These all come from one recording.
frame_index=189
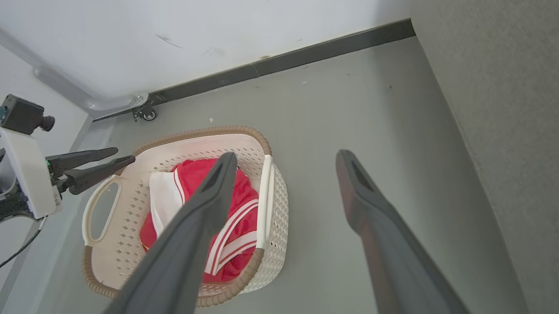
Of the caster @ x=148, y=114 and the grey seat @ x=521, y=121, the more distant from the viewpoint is the caster.
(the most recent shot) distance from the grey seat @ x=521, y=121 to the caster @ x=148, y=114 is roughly 75.7 centimetres
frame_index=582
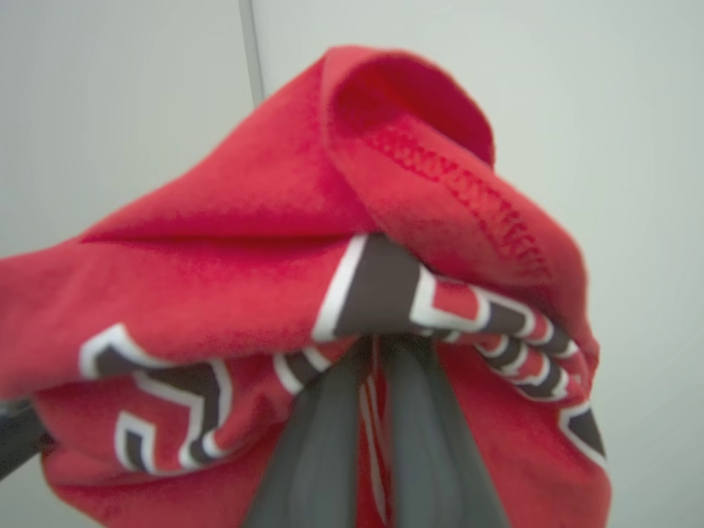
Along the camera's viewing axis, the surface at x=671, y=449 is 44.7 centimetres out.
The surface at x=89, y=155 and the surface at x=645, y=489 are 94.1 centimetres apart.
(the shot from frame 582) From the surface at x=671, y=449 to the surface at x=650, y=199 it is 32.6 centimetres.
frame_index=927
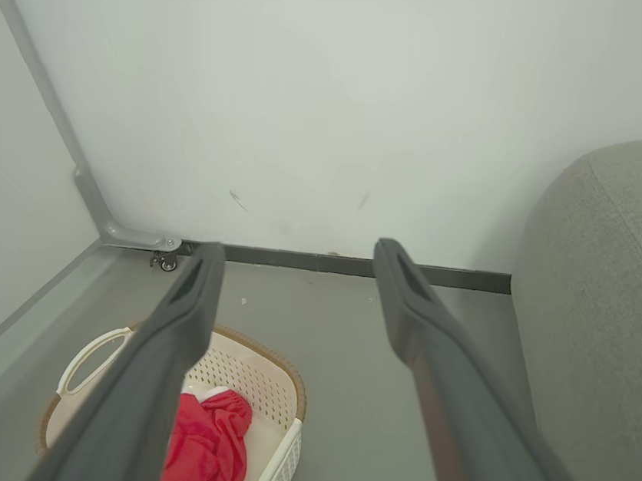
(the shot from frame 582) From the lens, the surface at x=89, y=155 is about 54.9 centimetres away.
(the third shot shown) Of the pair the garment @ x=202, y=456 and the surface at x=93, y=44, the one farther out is the surface at x=93, y=44.
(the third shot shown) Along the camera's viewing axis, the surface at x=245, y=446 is 51.7 centimetres out.
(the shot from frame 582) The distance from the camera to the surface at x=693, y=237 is 38.8 centimetres.
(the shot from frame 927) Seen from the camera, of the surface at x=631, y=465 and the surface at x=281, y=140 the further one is the surface at x=281, y=140.
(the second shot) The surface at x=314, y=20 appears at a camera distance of 62.4 centimetres.
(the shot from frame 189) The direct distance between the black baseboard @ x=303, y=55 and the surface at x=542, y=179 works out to 50.5 centimetres.
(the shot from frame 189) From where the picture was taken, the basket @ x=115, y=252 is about 40.6 centimetres away.
